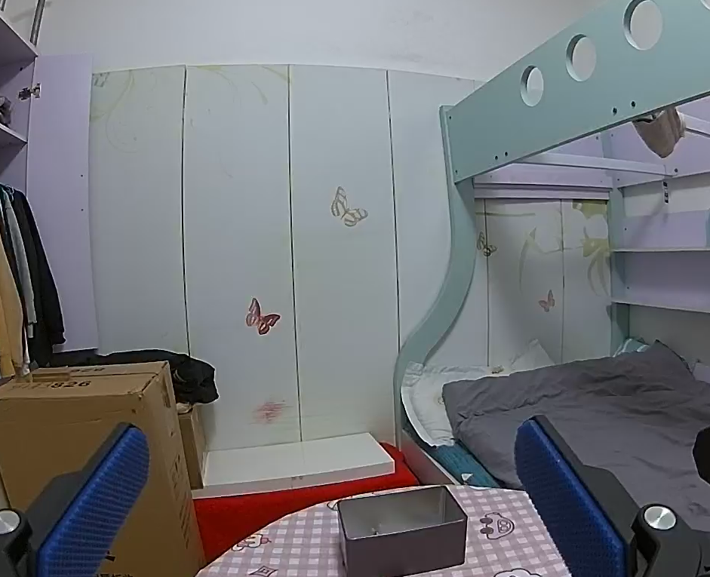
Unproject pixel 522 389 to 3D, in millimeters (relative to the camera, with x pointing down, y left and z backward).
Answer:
(356, -596, -1560)

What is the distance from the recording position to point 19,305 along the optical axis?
108.6 centimetres

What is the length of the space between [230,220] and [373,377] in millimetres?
796

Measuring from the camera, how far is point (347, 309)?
1.742 meters

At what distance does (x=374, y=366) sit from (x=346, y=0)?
5.007 feet

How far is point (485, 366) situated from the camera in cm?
187.9

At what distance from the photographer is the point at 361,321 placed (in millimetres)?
1755

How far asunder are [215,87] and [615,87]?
4.463 ft

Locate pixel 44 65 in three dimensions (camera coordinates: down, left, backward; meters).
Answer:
(-0.841, 1.149, -1.321)

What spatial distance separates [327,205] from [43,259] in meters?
1.032

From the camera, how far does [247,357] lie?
1660mm

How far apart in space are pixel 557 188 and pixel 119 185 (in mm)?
1795

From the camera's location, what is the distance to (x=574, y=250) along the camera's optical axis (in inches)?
77.44

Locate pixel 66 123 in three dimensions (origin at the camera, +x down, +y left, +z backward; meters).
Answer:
(-0.604, 1.036, -1.385)

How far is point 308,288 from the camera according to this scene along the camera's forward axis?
1704 millimetres

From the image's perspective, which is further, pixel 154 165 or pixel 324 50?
pixel 324 50

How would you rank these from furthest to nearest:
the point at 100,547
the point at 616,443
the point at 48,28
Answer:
the point at 48,28 → the point at 616,443 → the point at 100,547

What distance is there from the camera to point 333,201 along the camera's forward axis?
1.714 m

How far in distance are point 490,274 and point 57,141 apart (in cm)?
175.9

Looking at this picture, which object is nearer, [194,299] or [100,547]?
[100,547]

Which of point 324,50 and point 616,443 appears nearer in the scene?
point 616,443

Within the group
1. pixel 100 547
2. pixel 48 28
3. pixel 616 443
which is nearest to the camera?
pixel 100 547

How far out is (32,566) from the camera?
5.8cm
